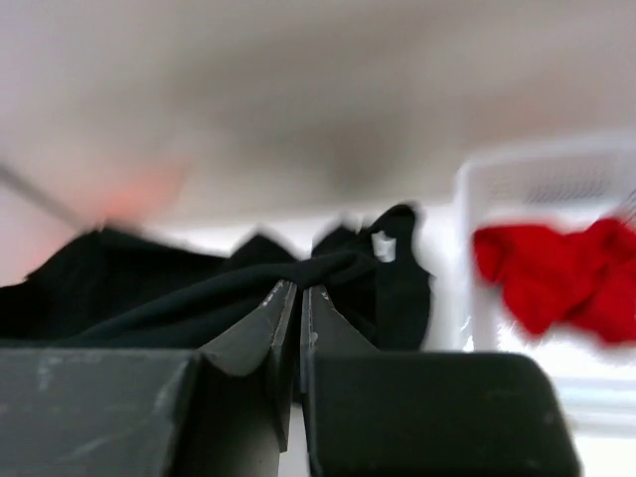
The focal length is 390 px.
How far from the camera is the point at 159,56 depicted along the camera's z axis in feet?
1.50

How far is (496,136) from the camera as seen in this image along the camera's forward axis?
53.8cm

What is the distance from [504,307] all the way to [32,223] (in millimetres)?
1006

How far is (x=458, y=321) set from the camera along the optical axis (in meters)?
0.58

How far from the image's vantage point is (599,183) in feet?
1.81

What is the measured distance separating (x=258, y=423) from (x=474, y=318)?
0.53 metres

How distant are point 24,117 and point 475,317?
0.73 meters

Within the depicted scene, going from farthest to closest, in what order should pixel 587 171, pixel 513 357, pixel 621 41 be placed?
pixel 587 171 > pixel 621 41 > pixel 513 357

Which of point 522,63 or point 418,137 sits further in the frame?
point 418,137

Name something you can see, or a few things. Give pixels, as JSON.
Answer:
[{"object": "cloth", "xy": [189, 293]}]

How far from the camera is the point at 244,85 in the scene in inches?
19.41

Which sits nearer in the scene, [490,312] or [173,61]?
[173,61]

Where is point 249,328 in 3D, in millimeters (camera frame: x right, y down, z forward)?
(-16, 20, 94)

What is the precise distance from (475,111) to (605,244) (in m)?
0.23

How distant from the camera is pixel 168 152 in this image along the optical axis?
638 mm

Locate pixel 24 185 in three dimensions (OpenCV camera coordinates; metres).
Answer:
(-0.600, -0.121, 0.785)

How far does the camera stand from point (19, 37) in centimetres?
45.2

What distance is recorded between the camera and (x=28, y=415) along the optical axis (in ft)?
0.10
